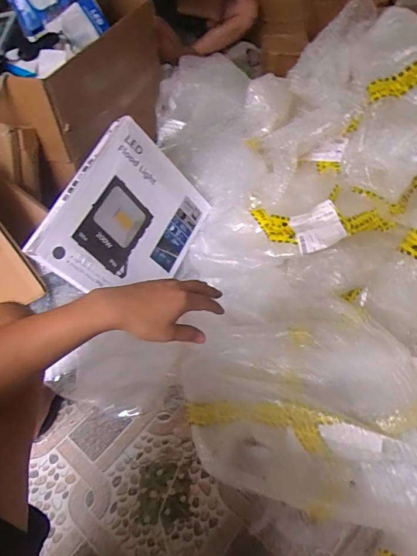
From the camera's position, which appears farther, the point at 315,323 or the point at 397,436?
the point at 315,323

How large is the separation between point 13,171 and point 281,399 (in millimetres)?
816

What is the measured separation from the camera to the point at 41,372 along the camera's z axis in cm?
44.8

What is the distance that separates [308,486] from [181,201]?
674 millimetres

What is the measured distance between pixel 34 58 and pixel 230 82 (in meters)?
0.56

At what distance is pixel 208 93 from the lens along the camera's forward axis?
4.119ft

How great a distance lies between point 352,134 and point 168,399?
67.5cm

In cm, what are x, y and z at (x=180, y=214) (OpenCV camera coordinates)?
(-7.0, -15.8, 101.8)

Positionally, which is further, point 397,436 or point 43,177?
point 43,177

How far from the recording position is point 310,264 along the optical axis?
2.636 ft

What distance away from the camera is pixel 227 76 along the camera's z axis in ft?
4.07

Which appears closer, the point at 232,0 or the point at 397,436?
the point at 397,436

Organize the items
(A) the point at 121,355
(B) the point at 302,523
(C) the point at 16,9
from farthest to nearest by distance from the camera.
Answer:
(C) the point at 16,9 > (A) the point at 121,355 > (B) the point at 302,523

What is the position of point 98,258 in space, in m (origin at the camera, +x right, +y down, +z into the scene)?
(-0.235, -0.042, 0.873)

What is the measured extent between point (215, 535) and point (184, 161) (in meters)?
0.82

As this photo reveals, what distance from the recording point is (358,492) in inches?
26.05

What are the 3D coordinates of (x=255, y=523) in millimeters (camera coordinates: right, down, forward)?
(85, 439, 728)

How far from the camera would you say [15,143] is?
0.93 metres

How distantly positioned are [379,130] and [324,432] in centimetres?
55.9

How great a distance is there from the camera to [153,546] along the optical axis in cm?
73.1

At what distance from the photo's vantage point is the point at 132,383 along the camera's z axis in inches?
29.63

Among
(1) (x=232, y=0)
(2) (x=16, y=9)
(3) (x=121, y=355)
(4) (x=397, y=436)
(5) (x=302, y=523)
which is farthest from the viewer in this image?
(1) (x=232, y=0)

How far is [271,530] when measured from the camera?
28.34 inches
